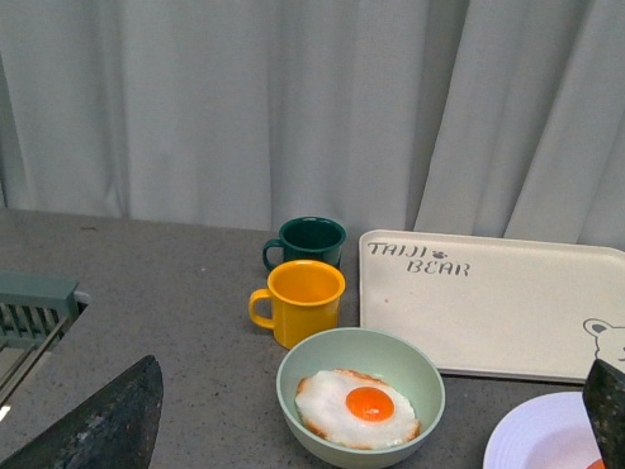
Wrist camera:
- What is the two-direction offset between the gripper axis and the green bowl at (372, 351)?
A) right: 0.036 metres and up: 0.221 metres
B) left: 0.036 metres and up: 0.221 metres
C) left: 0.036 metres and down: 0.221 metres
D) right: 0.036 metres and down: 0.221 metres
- D
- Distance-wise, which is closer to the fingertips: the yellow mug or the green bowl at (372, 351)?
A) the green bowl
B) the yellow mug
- A
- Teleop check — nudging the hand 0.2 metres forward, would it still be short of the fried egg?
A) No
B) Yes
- B
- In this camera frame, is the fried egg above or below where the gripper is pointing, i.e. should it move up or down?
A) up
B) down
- B
